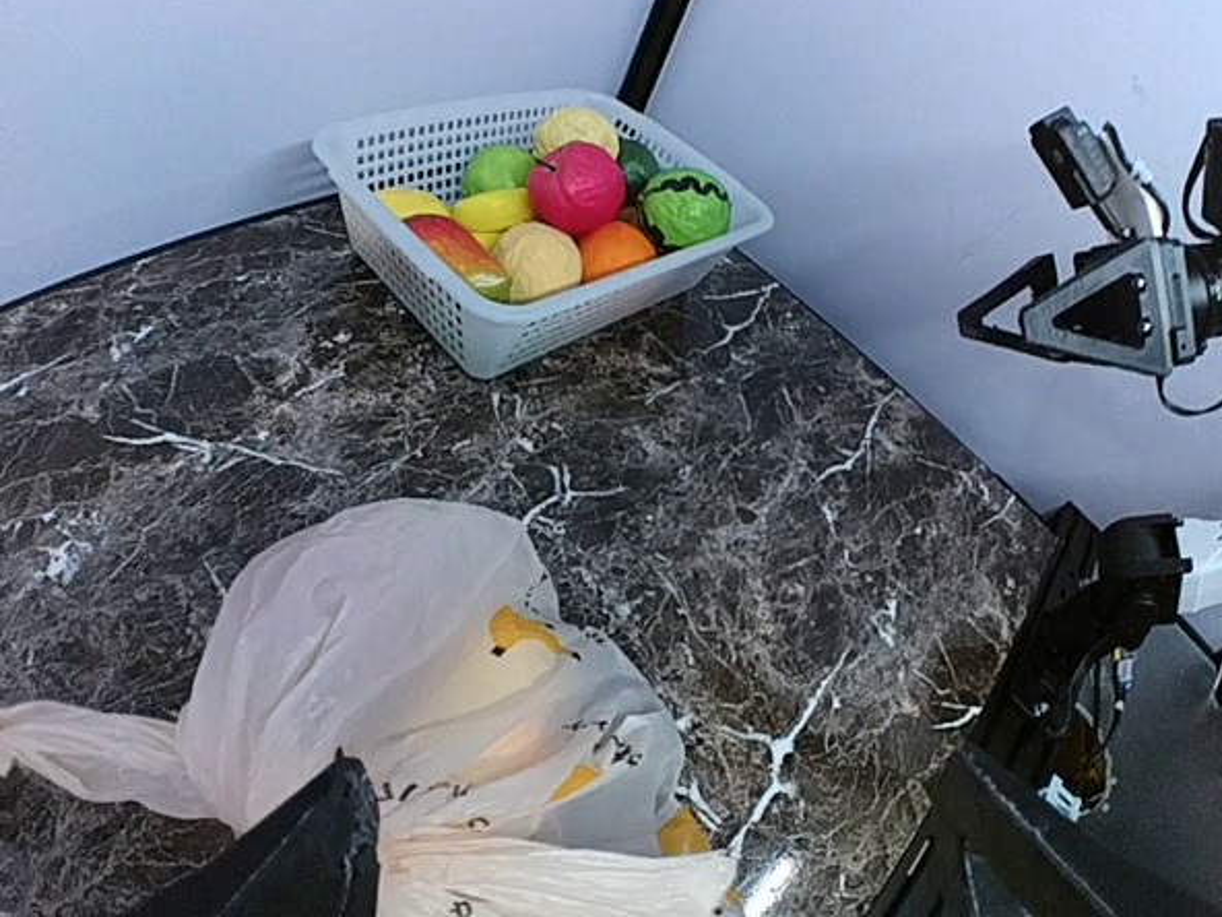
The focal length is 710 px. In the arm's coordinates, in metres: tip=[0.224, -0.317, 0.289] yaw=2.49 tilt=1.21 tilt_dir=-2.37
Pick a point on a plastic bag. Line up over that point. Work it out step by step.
Plastic bag: at (397, 637)
Going straight down, the gripper lands at: (495, 887)
Error right in the image ≈ -0.043 m
Error up in the image ≈ 0.080 m
Image right, in the arm's axes = (cos(yaw), sin(yaw)) = (cos(2.49), sin(2.49)) = (-0.795, 0.606)
Image up, in the arm's axes = (-sin(yaw), cos(yaw)) = (-0.606, -0.795)
Move = error right · image right + error up · image up = -0.043 · (-0.795, 0.606) + 0.080 · (-0.606, -0.795) = (-0.014, -0.090) m
Goal = tip + move = (0.224, -0.317) + (-0.014, -0.090) = (0.210, -0.407) m
Distance to move = √((-0.014)² + (-0.090)²) = 0.091 m
Lined up to begin with (within 0.02 m)? 0.091 ≥ 0.02, so no
